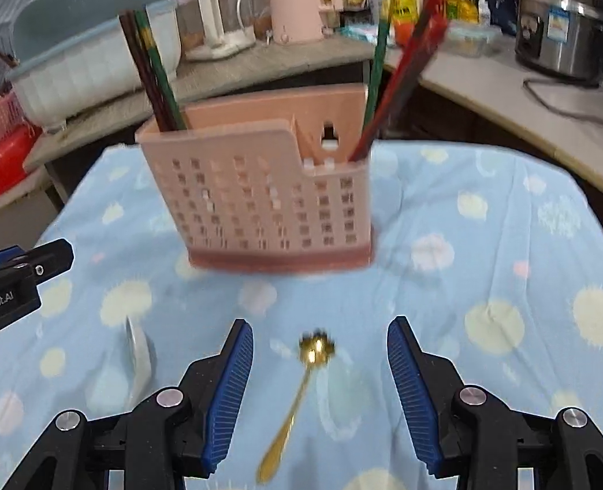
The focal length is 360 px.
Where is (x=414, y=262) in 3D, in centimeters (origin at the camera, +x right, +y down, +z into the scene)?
(10.4, 1.6, 31.8)

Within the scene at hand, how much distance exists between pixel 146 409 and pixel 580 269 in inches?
14.03

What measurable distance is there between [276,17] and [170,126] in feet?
2.268

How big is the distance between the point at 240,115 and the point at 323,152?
0.267ft

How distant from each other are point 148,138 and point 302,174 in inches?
5.06

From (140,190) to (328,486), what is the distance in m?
0.430

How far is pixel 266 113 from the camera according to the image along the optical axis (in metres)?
0.295

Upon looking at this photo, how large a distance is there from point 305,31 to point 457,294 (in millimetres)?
794

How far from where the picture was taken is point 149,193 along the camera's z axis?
459 millimetres

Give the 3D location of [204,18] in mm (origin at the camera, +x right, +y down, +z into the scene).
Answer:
(-237, -536, 707)

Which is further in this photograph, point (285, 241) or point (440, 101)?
point (440, 101)

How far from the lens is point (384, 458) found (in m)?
0.201

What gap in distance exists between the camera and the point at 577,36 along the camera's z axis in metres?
0.498

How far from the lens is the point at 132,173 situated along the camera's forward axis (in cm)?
49.3

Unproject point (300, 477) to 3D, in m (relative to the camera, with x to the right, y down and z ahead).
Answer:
(-0.003, 0.153, 0.201)

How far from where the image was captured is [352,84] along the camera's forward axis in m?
0.810

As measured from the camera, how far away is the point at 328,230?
0.299 m

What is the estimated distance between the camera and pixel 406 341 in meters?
0.104

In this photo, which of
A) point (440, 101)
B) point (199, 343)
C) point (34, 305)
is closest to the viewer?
point (34, 305)

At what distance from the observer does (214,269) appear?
1.148 feet

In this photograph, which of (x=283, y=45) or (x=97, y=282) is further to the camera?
(x=283, y=45)

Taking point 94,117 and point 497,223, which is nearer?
point 497,223

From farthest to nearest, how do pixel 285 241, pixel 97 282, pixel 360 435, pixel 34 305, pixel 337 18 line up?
pixel 337 18
pixel 97 282
pixel 285 241
pixel 360 435
pixel 34 305
